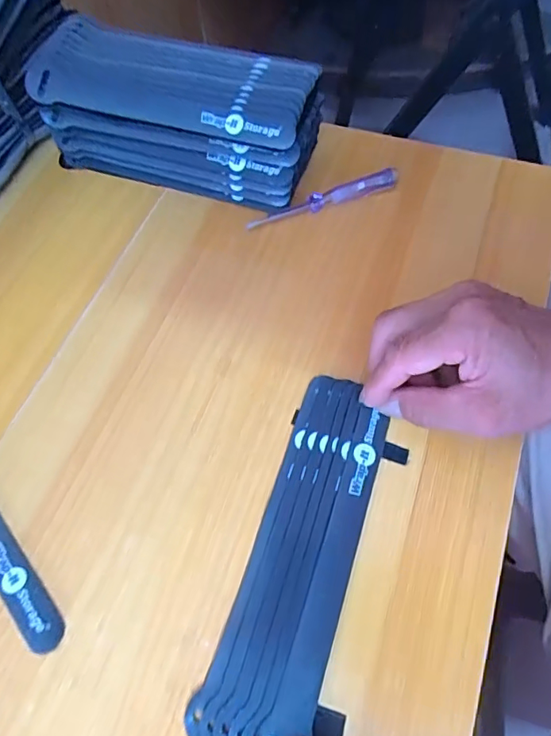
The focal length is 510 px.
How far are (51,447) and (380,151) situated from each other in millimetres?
349

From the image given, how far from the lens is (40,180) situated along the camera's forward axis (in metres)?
0.437

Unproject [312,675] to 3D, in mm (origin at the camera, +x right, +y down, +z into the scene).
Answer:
(18, 149, 249)

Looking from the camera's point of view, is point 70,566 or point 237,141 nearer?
point 70,566

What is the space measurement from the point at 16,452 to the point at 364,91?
103.9cm

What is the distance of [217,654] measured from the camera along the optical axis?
0.854 ft

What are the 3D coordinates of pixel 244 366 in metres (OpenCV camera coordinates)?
(-0.021, -0.001, 0.336)

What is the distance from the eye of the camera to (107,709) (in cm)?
25.1

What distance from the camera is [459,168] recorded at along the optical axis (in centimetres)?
42.2

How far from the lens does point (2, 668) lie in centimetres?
26.5

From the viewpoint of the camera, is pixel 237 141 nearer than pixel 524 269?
Yes

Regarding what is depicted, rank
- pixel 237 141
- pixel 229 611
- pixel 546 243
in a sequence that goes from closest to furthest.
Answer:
pixel 229 611
pixel 237 141
pixel 546 243

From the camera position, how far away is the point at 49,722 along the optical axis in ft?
0.819

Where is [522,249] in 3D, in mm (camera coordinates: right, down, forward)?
(230, -111, 469)

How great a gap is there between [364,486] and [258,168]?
0.228 metres

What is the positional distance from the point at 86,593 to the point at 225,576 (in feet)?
0.248

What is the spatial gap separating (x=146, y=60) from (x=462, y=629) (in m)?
0.408

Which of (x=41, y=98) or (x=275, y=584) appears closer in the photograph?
(x=275, y=584)

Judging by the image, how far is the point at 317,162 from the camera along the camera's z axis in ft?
1.523

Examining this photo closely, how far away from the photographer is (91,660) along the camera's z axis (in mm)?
262

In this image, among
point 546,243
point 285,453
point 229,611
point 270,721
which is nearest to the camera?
point 270,721

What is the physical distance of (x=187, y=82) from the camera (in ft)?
1.144

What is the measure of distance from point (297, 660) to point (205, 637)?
0.049 m
